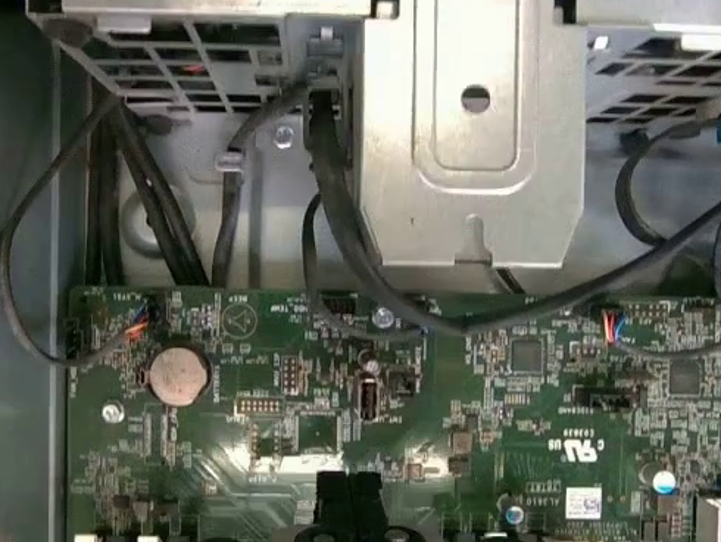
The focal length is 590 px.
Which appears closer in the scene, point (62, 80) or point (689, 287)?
point (62, 80)

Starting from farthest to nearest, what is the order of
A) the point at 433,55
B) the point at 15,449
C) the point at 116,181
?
the point at 116,181 > the point at 15,449 > the point at 433,55

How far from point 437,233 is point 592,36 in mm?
59

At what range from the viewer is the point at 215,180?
8.55 inches

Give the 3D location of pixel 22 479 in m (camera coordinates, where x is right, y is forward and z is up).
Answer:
(-0.104, 0.171, -0.064)

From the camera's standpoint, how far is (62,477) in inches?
7.72

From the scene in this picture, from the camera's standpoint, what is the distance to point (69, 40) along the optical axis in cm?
13.3

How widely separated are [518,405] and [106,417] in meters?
0.145

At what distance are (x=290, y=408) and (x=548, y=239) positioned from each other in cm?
11.4

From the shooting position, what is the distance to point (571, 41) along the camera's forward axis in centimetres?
12.8

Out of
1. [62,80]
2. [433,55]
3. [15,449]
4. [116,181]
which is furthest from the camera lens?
[116,181]

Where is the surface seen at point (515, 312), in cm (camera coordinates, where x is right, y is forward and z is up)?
(5.2, 20.3, -1.4)

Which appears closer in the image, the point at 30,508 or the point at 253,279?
the point at 30,508

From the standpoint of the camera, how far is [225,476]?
0.664 feet

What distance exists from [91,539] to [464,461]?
0.420ft

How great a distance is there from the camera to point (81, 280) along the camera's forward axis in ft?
0.669

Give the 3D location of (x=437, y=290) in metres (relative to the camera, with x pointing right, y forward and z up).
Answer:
(0.027, 0.211, -0.007)

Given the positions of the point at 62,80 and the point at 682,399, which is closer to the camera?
the point at 62,80

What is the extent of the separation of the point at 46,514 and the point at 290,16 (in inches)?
6.93

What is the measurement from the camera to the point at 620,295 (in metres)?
0.219

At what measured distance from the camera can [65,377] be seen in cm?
19.7

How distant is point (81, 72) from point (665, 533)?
0.265 meters

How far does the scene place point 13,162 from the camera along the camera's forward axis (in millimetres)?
161
